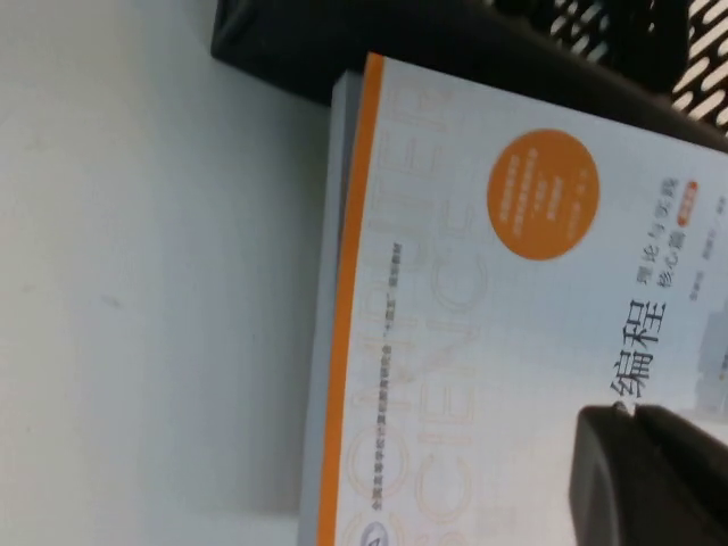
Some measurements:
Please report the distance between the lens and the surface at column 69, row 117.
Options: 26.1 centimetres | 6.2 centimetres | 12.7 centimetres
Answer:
26.1 centimetres
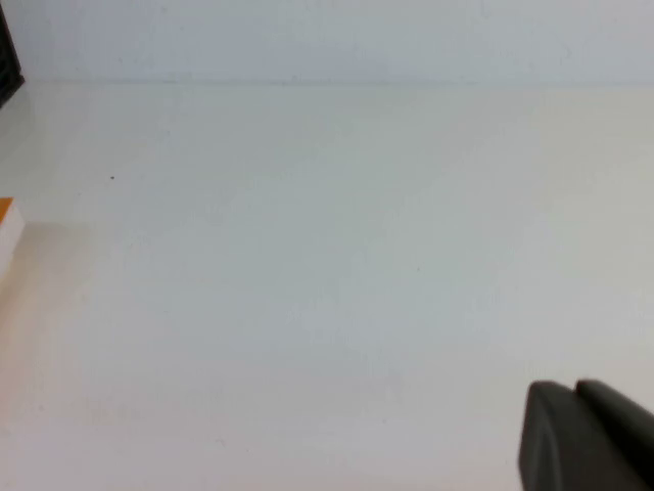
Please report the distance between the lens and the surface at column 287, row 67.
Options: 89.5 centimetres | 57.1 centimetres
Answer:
57.1 centimetres
